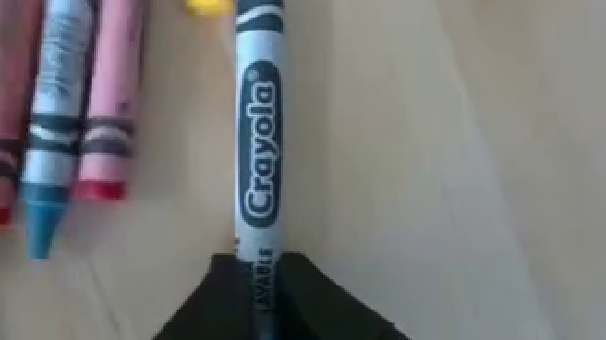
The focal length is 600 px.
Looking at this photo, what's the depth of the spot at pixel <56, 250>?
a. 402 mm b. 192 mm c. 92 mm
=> c.
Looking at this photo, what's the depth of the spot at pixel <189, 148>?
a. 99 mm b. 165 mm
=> a.
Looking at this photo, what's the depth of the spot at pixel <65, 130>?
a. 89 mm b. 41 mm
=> a.
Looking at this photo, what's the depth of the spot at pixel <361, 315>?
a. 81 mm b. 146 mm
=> a.
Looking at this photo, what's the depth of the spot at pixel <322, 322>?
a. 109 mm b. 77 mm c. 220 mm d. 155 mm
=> b.
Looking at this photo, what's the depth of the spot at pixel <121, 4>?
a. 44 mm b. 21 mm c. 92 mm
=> c.
